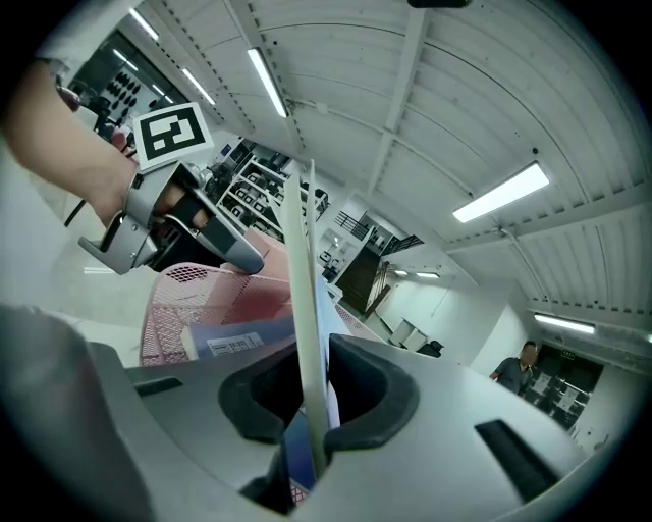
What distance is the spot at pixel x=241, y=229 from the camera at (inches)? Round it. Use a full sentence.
From the lens, the spot at pixel x=241, y=229 is about 121 in away.

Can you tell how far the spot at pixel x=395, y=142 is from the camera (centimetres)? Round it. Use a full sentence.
The z-distance from the camera to the spot at pixel x=395, y=142 is 166 cm.

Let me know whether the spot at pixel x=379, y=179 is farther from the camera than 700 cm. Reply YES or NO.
NO.

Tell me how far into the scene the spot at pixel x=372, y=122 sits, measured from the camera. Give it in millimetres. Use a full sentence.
From where the picture was taken, the spot at pixel x=372, y=122 is about 1593 mm away.

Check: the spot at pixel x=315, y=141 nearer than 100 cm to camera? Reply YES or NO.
NO.

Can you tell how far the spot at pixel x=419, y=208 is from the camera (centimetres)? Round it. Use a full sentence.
The distance between the lens and the spot at pixel x=419, y=208 is 257 cm.

